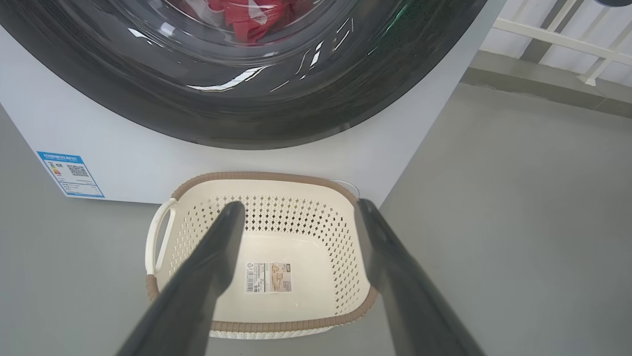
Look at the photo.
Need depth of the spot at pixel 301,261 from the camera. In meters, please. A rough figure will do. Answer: Depth: 0.48 m.
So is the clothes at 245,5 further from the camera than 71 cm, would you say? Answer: no
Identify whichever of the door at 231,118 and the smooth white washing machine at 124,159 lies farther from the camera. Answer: The smooth white washing machine is the farther one.
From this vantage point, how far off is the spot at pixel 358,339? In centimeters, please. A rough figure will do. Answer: The spot at pixel 358,339 sits about 42 cm away.
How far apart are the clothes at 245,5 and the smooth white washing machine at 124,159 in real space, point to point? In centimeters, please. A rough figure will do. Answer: Approximately 27 cm.
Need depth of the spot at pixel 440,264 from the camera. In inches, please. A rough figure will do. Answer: Estimated at 21 in.
